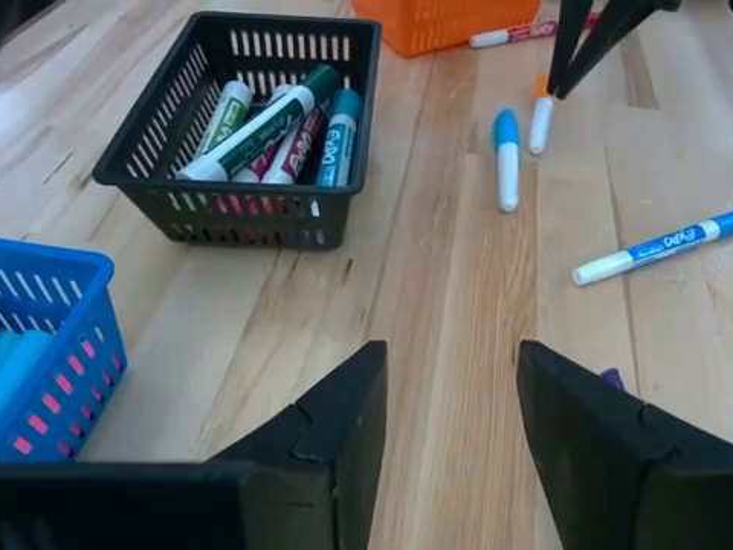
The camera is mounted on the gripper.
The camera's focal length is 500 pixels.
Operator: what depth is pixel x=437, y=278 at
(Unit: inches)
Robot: roughly 9.6 inches
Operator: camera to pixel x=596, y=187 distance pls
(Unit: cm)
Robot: roughly 28.2 centimetres
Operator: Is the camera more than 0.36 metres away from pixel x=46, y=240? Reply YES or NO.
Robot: NO
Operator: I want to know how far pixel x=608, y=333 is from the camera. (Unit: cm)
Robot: roughly 22.0 centimetres
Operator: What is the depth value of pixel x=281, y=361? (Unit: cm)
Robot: roughly 21.7 centimetres
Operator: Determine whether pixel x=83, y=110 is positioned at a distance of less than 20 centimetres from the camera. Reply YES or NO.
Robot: NO
